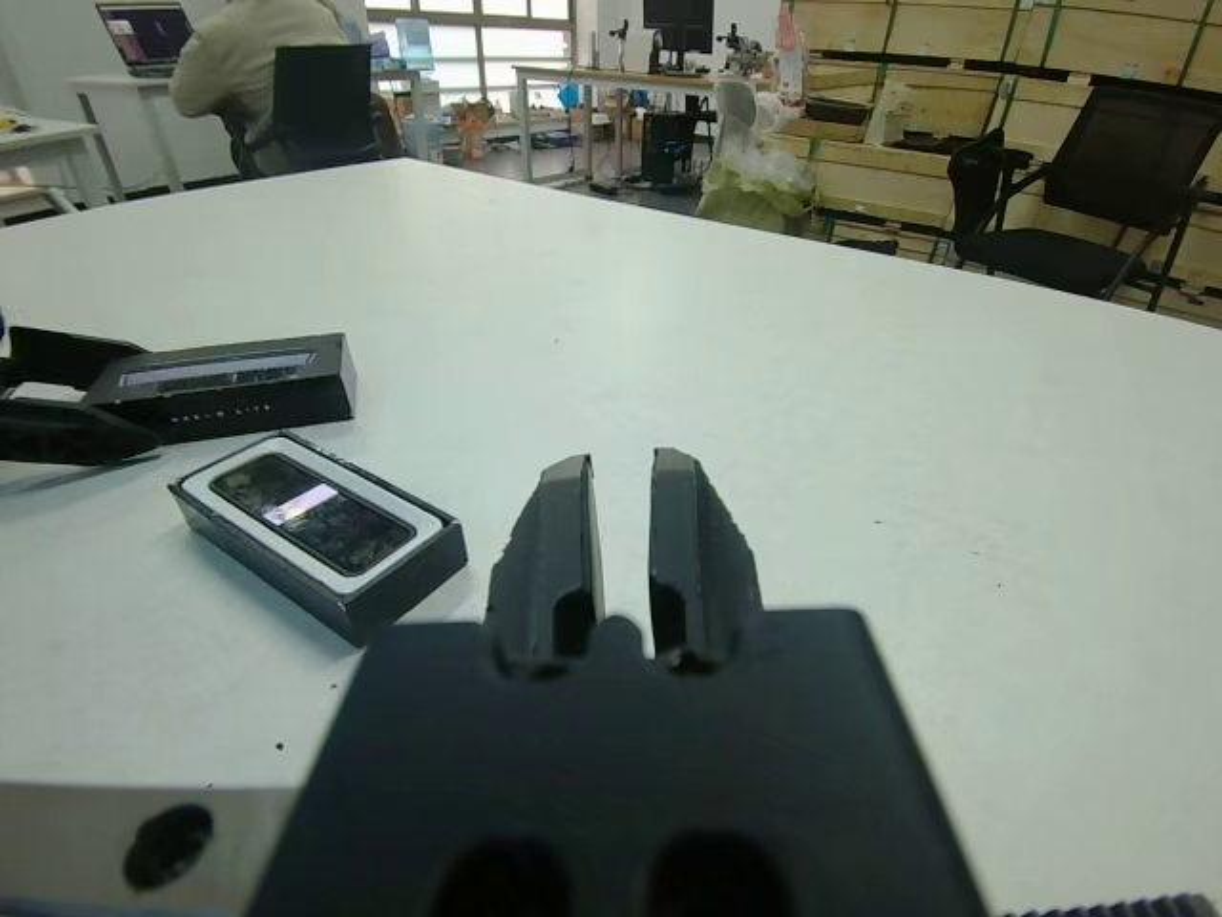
Sorting the image centre and the monitor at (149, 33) by x descending, which comes first, the object or the centre?
=> The centre
Poking the monitor so it moves away from the image's vertical centre line: right or left side?
=> Right
